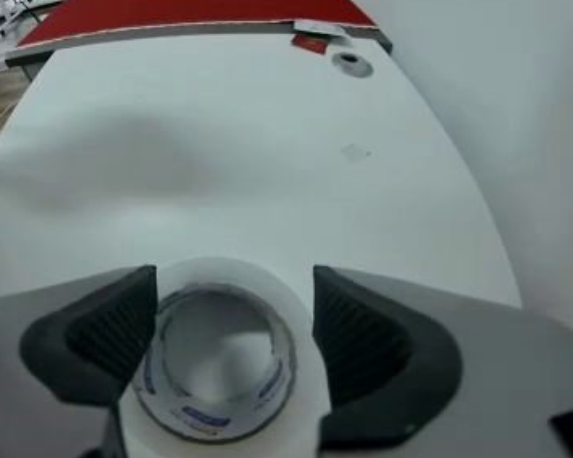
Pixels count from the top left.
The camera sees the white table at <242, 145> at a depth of 9.4 inches.
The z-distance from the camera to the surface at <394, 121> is 11.6 inches.
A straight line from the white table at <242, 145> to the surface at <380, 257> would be 6.7 inches long.
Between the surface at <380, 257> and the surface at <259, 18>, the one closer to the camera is the surface at <380, 257>.
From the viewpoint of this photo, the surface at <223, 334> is 7.3 inches away.
